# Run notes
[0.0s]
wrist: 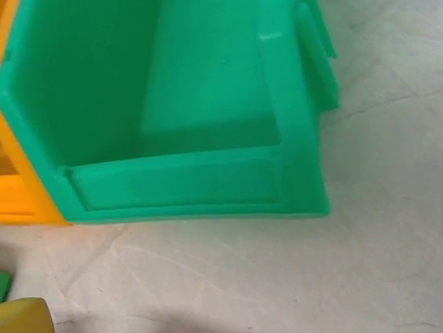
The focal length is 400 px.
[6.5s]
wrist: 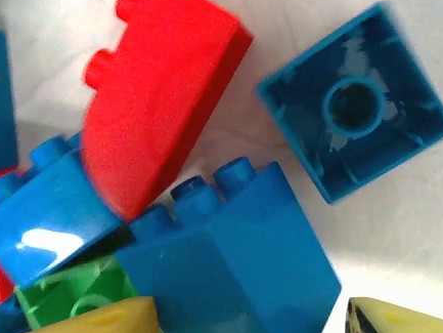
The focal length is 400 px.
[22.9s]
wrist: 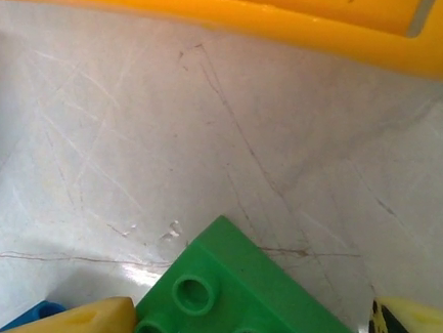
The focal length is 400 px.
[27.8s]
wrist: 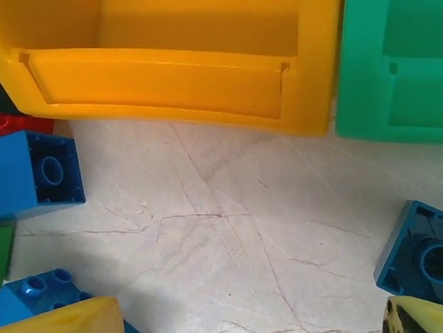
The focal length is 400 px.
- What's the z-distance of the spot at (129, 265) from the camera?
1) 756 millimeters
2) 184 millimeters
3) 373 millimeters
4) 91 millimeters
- 2)
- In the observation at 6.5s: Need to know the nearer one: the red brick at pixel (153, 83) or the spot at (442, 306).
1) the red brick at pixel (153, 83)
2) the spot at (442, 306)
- 1)
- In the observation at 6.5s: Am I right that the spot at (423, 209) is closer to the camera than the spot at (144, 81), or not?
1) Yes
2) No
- 2)
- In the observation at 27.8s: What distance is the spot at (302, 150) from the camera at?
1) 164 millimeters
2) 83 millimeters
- 1)
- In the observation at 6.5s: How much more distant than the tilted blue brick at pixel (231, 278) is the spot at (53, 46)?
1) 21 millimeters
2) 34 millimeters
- 2)
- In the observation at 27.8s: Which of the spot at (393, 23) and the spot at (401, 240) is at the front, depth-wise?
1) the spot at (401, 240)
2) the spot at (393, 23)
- 1)
